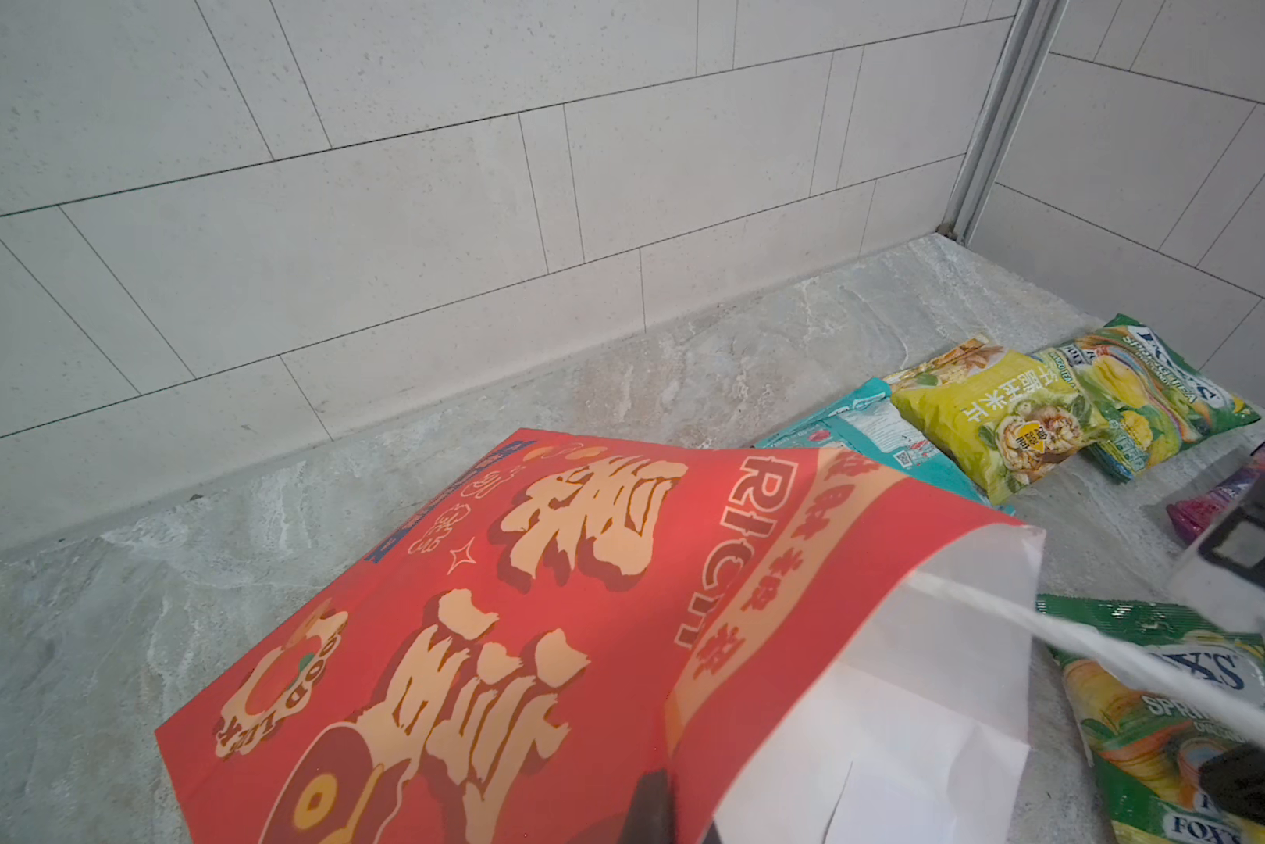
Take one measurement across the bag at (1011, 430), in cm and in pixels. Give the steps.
Real size ≈ 13.5 cm
Edges: (957, 348), (1042, 476)
Size in the image = √((1042 − 957)² + (476 − 348)²) = 154 px
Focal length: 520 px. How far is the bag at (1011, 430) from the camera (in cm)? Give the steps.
Distance = focal length × real size / size in the image = 520 × 13.5 / 154 = 45.6 cm
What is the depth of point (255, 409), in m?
0.441
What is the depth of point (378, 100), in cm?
36.5
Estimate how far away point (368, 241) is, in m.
0.411
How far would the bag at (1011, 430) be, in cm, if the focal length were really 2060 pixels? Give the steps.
Distance = focal length × real size / size in the image = 2060 × 13.5 / 154 = 180.6 cm
